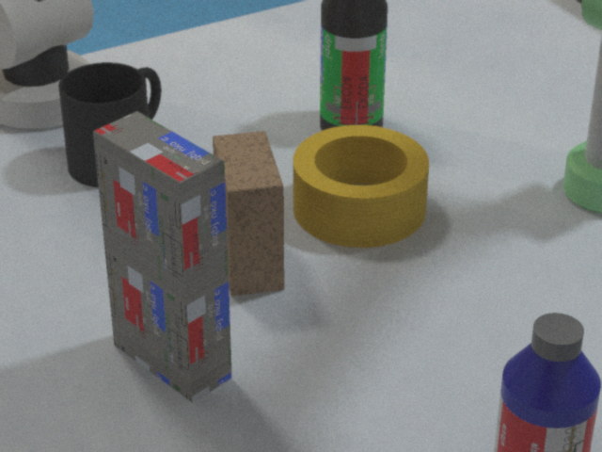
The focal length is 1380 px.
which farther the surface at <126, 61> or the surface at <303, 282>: The surface at <126, 61>.
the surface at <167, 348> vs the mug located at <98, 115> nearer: The surface at <167, 348>.
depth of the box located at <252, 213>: 1014 mm.
